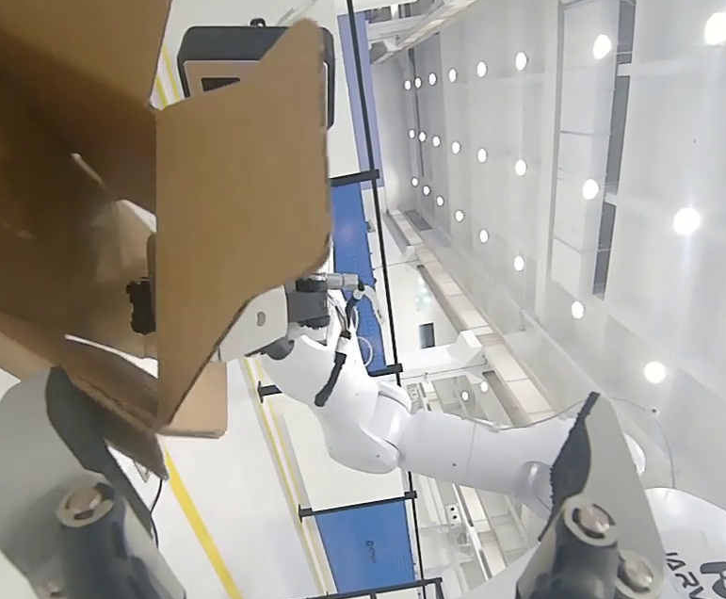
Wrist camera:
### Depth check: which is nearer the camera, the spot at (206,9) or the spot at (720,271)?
spot at (206,9)

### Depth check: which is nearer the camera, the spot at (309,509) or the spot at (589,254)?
spot at (309,509)

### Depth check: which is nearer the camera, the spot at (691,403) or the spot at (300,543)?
spot at (300,543)

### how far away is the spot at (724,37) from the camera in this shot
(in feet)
12.3

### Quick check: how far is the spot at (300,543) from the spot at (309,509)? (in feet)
1.2

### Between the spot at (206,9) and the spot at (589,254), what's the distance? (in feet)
15.0

